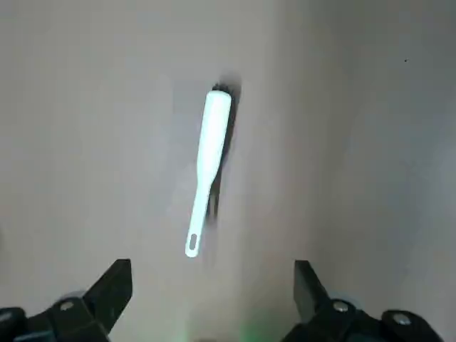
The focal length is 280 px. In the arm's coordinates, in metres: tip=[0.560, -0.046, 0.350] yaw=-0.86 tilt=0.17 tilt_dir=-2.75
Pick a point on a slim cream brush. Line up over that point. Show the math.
Slim cream brush: pixel (209, 154)
Spot straight below the gripper: (238, 146)
Offset right in the image ≈ -0.046 m
Offset up in the image ≈ -0.006 m
Image right, in the arm's axes = (cos(yaw), sin(yaw)) = (cos(-0.86), sin(-0.86)) = (0.652, -0.758)
Image up, in the arm's axes = (-sin(yaw), cos(yaw)) = (0.758, 0.652)
Move = offset right · image right + offset up · image up = -0.046 · (0.652, -0.758) + (-0.006) · (0.758, 0.652) = (-0.035, 0.031) m
Target = tip + move = (0.560, -0.046) + (-0.035, 0.031) = (0.525, -0.015) m
Length of the move = √((-0.035)² + 0.031²) = 0.047 m
Already lined up (within 0.02 m)? 0.047 ≥ 0.02, so no
